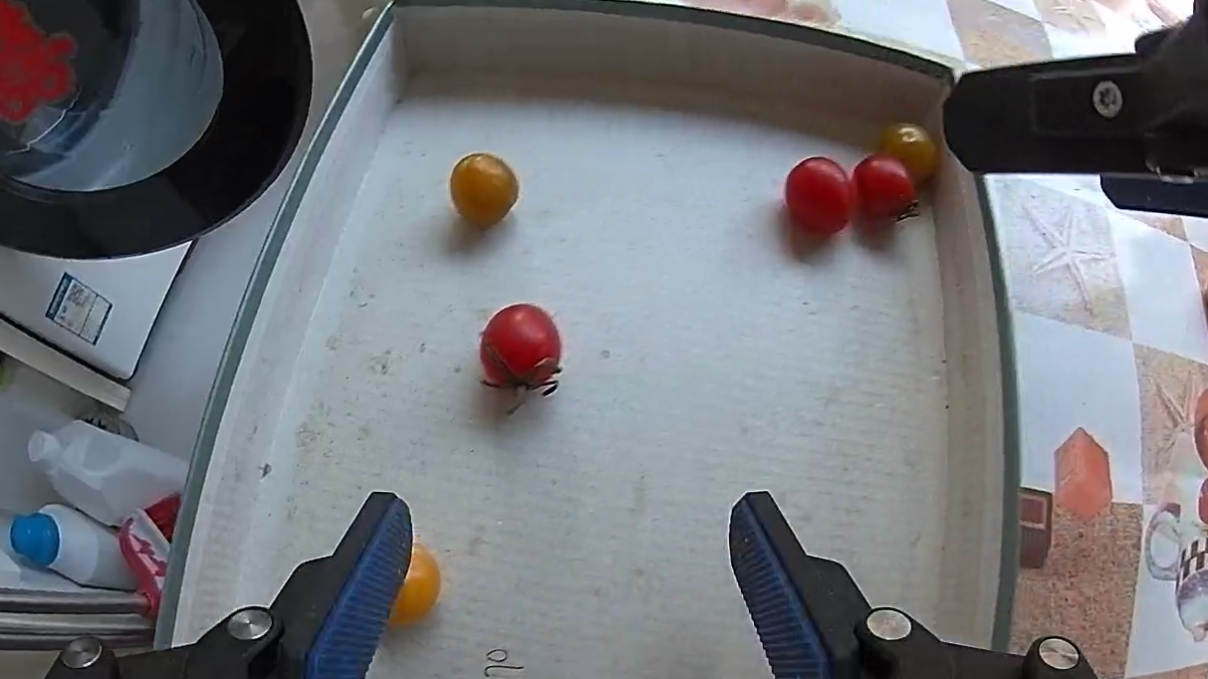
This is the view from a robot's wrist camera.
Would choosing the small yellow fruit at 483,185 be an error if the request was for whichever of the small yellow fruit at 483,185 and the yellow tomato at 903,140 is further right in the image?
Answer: yes
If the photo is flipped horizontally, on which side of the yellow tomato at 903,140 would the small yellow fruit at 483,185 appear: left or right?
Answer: right
